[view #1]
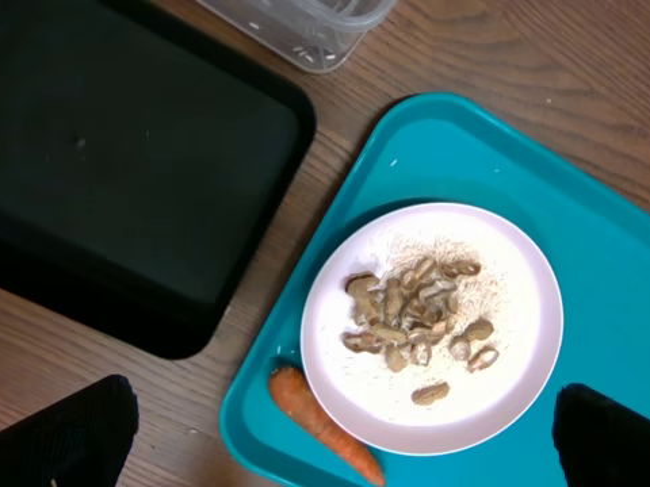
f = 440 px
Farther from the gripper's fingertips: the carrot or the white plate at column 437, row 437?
The white plate
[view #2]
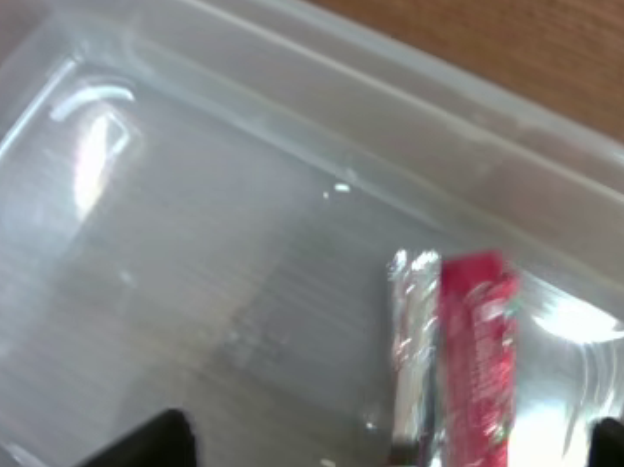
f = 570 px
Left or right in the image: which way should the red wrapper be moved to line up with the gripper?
Left
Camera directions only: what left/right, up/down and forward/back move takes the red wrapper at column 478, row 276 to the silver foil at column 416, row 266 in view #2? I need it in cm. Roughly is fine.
Left by 2 cm, up by 0 cm and forward by 1 cm
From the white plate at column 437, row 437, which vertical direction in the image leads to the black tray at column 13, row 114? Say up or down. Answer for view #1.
Up
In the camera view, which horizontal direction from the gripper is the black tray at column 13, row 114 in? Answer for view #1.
Left
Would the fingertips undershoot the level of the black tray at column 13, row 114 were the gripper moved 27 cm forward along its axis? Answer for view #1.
No
